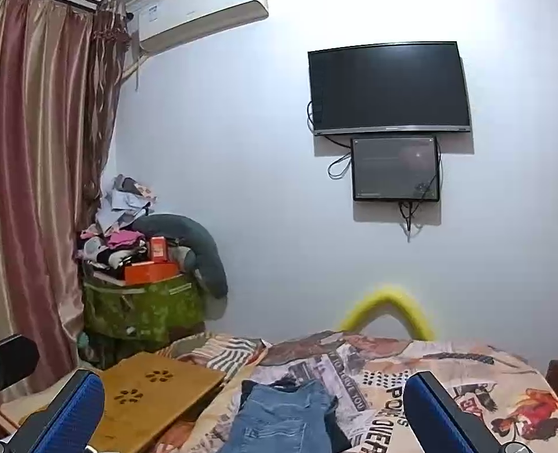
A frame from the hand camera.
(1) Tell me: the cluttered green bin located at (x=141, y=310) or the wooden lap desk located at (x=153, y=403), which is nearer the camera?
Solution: That would be the wooden lap desk.
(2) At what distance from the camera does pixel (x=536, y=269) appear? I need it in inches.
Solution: Roughly 54in from the viewpoint.
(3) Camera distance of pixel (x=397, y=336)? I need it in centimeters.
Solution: Looks like 162cm.
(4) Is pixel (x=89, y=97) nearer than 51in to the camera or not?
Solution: No
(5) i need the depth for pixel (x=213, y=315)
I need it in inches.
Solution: I'd estimate 79in.
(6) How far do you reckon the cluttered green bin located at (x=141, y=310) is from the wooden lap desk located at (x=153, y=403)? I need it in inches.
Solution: 36in
